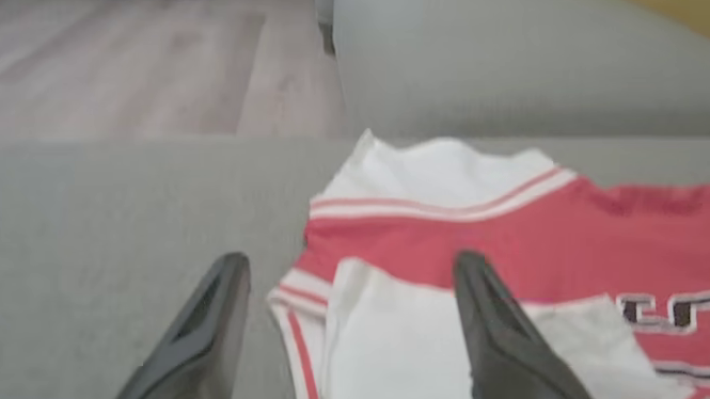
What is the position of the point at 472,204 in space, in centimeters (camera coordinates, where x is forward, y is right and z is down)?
(29.9, 6.7, 0.3)

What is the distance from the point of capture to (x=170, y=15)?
212.1 centimetres

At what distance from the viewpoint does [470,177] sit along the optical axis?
0.330 meters

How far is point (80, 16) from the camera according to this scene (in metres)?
2.073

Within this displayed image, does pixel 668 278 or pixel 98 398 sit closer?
pixel 98 398

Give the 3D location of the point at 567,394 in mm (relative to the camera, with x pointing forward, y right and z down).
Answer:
(70, 29, 27)

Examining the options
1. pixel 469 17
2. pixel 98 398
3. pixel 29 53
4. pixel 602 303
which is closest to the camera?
pixel 98 398

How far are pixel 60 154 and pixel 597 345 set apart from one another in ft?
1.184

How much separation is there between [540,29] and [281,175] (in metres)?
0.542

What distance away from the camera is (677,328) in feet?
0.731

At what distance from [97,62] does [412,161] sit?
5.113ft

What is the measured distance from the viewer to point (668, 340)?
216mm

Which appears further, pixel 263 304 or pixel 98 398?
pixel 263 304

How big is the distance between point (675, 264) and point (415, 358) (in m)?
0.151

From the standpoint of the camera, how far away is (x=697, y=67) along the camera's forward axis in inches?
26.42

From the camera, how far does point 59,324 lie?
0.704 ft

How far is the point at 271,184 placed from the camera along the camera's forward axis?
327 millimetres

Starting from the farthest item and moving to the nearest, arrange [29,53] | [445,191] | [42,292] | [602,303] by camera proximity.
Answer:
[29,53] → [445,191] → [42,292] → [602,303]

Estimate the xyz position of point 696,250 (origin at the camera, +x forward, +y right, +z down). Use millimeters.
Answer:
(267, 176, 26)

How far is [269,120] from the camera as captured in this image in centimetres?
132.4

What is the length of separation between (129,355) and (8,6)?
252.7cm

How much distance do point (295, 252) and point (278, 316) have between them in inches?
1.82
